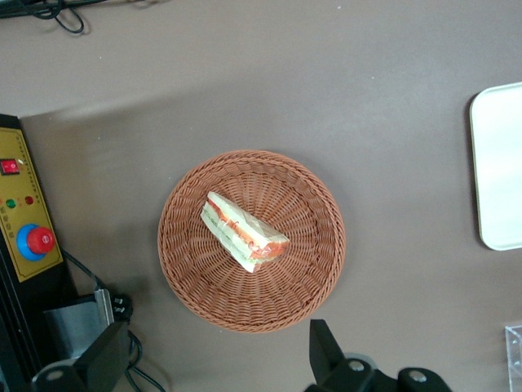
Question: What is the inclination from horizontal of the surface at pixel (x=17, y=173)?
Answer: 88°.

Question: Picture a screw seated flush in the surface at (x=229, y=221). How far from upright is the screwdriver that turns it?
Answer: 38°.

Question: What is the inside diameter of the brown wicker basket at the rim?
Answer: 27.2 centimeters.

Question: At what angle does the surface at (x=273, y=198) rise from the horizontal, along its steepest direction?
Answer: 5°.

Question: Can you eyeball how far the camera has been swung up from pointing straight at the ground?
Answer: 7°.

